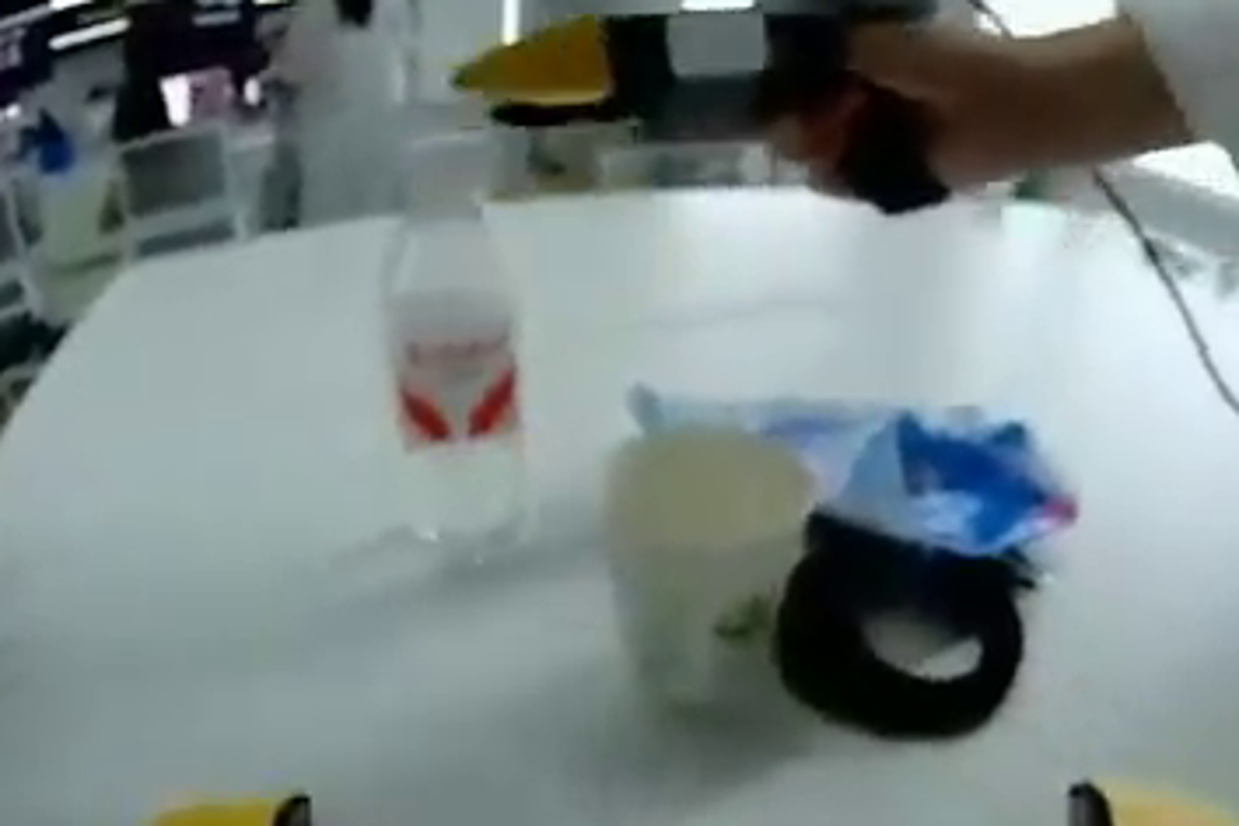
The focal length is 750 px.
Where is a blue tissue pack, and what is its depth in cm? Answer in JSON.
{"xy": [964, 481], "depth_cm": 33.6}
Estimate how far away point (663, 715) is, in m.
0.254
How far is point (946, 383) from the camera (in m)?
0.531
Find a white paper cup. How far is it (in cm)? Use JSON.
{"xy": [708, 512], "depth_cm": 23.7}
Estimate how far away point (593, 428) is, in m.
0.435
